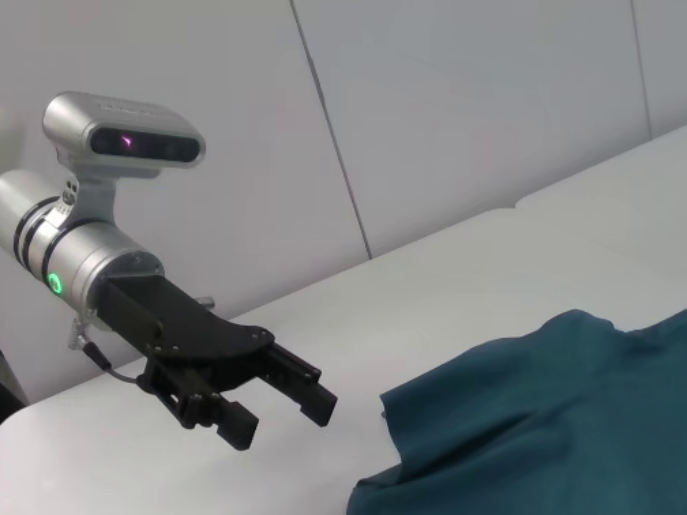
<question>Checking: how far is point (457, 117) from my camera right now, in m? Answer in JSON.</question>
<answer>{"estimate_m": 0.924}</answer>
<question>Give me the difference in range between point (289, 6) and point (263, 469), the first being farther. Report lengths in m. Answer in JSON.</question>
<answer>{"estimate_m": 0.225}</answer>
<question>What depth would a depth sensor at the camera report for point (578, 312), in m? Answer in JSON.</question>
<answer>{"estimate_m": 0.663}</answer>
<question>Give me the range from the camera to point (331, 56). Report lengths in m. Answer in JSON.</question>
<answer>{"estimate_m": 0.861}</answer>
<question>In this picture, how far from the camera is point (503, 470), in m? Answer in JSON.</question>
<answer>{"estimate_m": 0.511}</answer>
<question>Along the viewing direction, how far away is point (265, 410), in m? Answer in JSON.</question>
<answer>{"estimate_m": 0.685}</answer>
